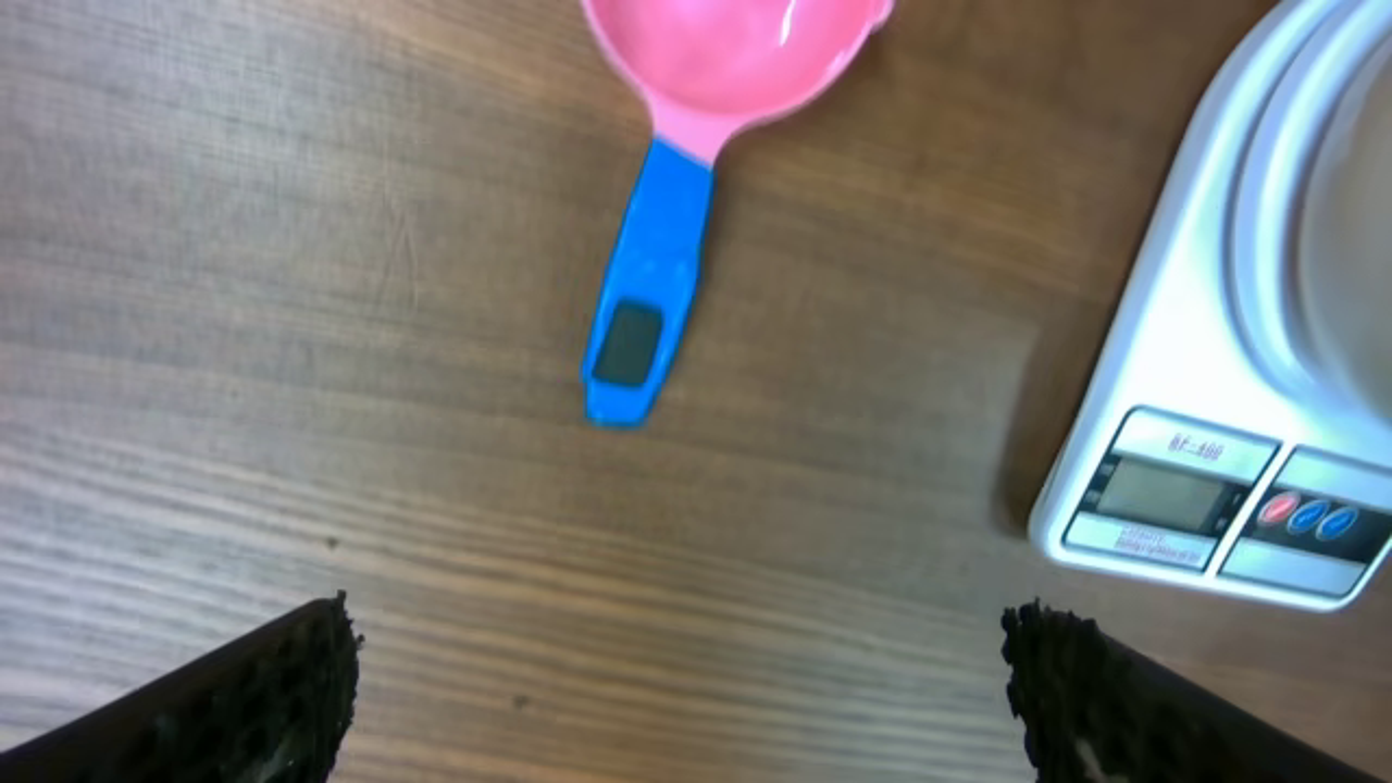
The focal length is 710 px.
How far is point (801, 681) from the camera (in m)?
0.256
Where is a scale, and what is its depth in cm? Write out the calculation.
Position in the image: (1214, 492)
Edges: (1211, 88), (1211, 590)
Apparent size = 590 - 88 = 502 px
True size ≈ 17.7 cm
Distance from the camera = focal length * true size / apparent size = 710 * 17.7 / 502 = 25.0 cm
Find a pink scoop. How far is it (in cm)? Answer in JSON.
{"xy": [727, 61], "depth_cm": 19.5}
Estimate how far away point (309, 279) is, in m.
0.193
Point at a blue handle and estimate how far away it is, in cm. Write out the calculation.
Position in the image: (655, 262)
Edges: (606, 424), (689, 158)
Apparent size = sqrt((689 - 606)^2 + (424 - 158)^2) = 279 px
True size ≈ 7.9 cm
Distance from the camera = focal length * true size / apparent size = 710 * 7.9 / 279 = 20.1 cm
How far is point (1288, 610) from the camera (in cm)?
29.4
